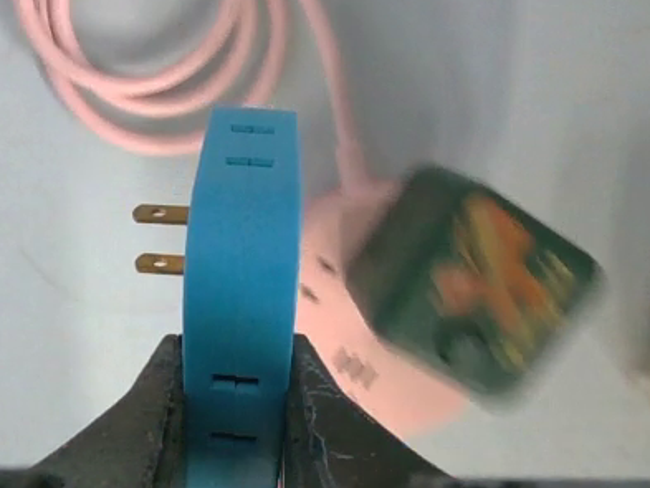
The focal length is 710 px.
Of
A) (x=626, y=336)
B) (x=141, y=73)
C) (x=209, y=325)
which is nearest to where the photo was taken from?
(x=209, y=325)

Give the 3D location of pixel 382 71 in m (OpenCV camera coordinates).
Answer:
(0.022, -0.068, 0.286)

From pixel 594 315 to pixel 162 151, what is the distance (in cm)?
20.1

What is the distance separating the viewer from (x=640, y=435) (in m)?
0.347

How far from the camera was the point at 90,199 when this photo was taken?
0.919ft

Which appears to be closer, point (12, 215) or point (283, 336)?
point (283, 336)

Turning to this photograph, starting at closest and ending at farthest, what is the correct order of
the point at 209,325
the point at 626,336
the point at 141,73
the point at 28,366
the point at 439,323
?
the point at 209,325 < the point at 439,323 < the point at 141,73 < the point at 28,366 < the point at 626,336

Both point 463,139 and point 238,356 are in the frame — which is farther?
point 463,139

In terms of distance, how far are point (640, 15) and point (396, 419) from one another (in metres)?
0.188

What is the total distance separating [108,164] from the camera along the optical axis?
278 millimetres

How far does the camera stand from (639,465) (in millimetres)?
352

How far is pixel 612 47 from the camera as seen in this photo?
0.976 ft

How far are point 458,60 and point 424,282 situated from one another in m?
0.114

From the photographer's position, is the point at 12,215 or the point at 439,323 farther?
the point at 12,215

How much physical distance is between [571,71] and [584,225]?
65mm

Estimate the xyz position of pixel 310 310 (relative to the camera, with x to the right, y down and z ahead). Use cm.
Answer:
(-0.7, 2.6, 27.5)

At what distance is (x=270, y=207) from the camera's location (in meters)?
0.104

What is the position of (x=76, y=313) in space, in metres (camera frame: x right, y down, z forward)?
(-0.105, 0.029, 0.291)

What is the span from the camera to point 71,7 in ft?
0.854

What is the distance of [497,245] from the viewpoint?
216mm

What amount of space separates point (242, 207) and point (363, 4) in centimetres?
19.7

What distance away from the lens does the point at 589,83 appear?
11.81 inches

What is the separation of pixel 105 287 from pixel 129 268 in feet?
0.044
